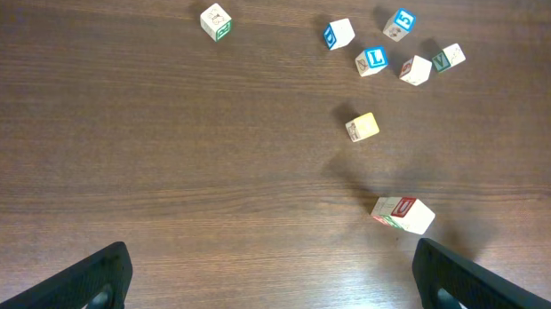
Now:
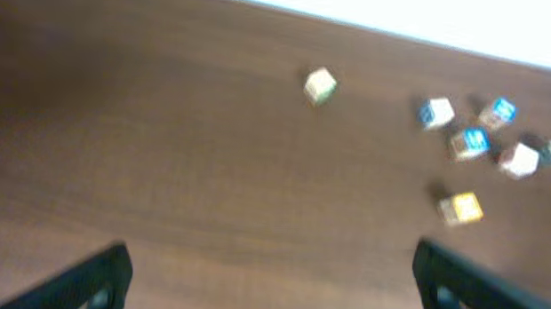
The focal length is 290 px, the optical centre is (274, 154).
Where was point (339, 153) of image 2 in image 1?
[246, 92]
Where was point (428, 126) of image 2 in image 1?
[332, 49]
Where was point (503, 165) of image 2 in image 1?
[402, 78]
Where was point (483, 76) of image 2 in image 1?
out of view
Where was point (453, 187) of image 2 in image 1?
[357, 108]
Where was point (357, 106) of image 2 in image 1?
[261, 39]
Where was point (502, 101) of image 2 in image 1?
[402, 12]
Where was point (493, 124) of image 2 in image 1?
[395, 37]
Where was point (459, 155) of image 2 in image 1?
[363, 75]
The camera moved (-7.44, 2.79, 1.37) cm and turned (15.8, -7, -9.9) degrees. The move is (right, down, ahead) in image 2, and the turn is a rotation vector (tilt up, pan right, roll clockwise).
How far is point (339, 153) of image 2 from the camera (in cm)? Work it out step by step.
In image 1: (246, 92)
Lens distortion: small
Without the rotation = (246, 92) rotated by (-15.8, 7, 9.9) degrees = (286, 172)
Disparity in x = 286 - 339 = -53 px
Pixels from centre = 286 - 274 = 12 px
Depth = (focal length * move right - pixels from centre * move ahead) / disparity = (290 * (-7.44) - 12 * 1.37) / (-53) = (-2157.6 - 16.44) / (-53) = -2174.04 / (-53) = 41.0 cm
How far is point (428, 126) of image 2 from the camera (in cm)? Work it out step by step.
In image 1: (332, 49)
Lens distortion: small
Without the rotation = (332, 49) rotated by (-15.8, 7, 9.9) degrees = (376, 145)
Disparity in x = 376 - 428 = -52 px
Pixels from centre = 376 - 274 = 102 px
Depth = (focal length * move right - pixels from centre * move ahead) / disparity = (290 * (-7.44) - 102 * 1.37) / (-52) = (-2157.6 - 139.74) / (-52) = -2297.34 / (-52) = 44.2 cm
